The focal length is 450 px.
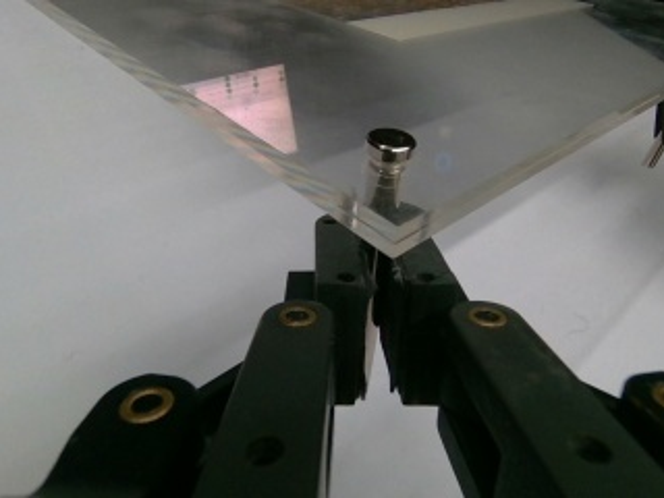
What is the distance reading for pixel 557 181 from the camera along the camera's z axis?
26.0 centimetres

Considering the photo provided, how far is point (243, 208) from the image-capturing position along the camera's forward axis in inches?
7.23

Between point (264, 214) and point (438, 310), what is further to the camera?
point (264, 214)

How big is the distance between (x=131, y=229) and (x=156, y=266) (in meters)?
0.019

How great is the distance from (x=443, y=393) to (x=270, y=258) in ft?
0.339

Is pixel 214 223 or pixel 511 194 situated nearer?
pixel 214 223

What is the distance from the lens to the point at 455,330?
71 mm

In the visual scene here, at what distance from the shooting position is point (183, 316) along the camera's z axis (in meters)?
0.148

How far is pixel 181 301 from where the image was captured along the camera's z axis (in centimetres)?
15.1

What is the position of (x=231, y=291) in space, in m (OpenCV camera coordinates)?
(-0.035, 0.015, 0.158)

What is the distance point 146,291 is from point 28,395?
0.142 feet

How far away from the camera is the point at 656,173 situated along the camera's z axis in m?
0.298

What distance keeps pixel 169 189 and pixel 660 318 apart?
0.228m

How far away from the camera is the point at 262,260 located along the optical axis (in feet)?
0.559

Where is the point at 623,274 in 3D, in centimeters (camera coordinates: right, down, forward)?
(14.5, 1.3, 22.1)

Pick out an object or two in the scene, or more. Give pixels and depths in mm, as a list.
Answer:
- metal pin (391, 164): 84 mm

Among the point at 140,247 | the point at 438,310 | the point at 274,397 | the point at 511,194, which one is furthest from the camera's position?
the point at 511,194

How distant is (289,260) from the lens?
0.174 meters
